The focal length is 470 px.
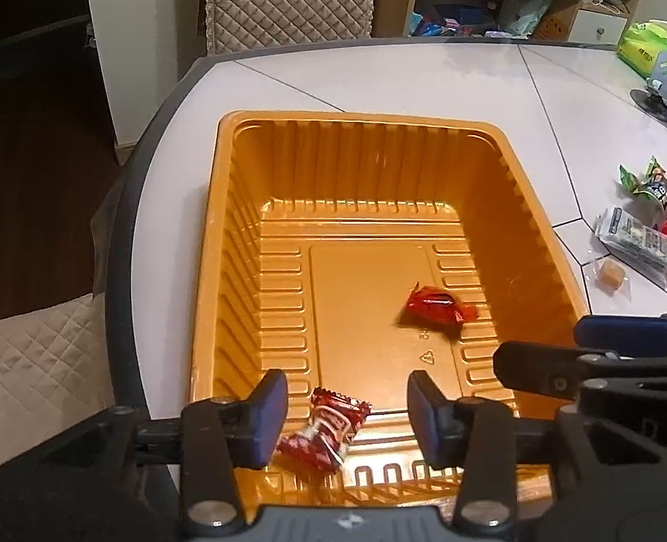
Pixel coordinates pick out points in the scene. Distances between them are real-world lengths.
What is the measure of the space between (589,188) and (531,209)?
192mm

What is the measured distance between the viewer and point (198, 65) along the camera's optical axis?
0.491 m

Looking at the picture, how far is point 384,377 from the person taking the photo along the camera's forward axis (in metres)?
0.279

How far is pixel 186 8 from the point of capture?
114.7cm

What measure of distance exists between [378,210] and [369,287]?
75mm

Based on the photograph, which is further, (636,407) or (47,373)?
(47,373)

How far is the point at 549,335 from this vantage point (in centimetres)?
25.8

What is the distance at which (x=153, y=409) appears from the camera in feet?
0.833

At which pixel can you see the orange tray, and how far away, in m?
[237, 271], 0.265 m

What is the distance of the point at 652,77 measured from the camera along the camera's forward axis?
0.535 m

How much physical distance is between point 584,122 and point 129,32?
1.224 m

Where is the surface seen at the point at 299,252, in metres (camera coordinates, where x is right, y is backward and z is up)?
(-0.024, -0.331, 0.013)

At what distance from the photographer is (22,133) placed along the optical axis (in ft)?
5.076

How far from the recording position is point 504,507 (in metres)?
0.060

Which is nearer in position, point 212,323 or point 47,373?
point 212,323

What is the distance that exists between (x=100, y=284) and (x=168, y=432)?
0.253 metres

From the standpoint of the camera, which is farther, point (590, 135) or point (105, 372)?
point (590, 135)

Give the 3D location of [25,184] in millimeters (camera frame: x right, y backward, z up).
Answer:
(-1096, -1374, 304)
